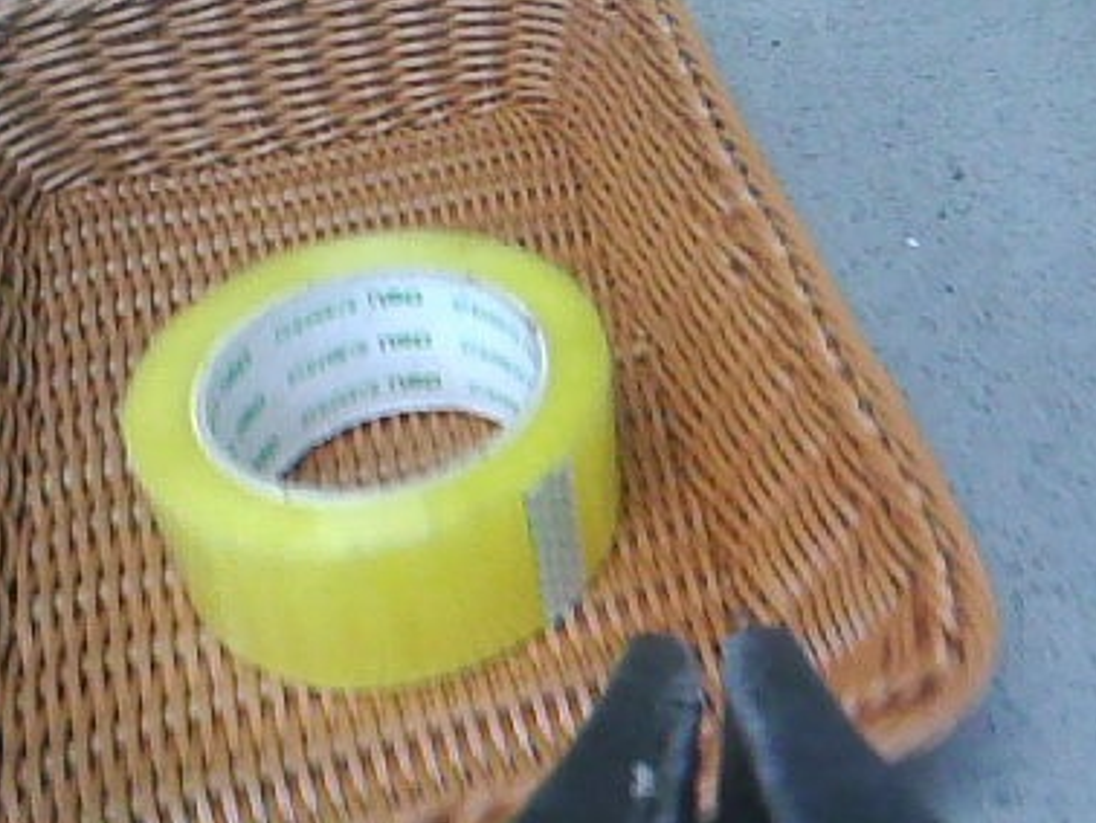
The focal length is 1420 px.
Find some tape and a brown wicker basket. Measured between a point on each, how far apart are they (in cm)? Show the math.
Tape: at (395, 583), depth ≈ 29.9 cm
Brown wicker basket: at (42, 795), depth ≈ 31.0 cm
Difference across the image ≈ 9.1 cm
Depth difference = 31.0 − 29.9 = 1.1 cm
Straight-line distance = √(difference across the image² + depth difference²) = √(9.1² + 1.1²) = 9.2 cm
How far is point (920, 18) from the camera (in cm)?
56.4
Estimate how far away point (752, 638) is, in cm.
10.8
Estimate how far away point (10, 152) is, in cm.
45.5
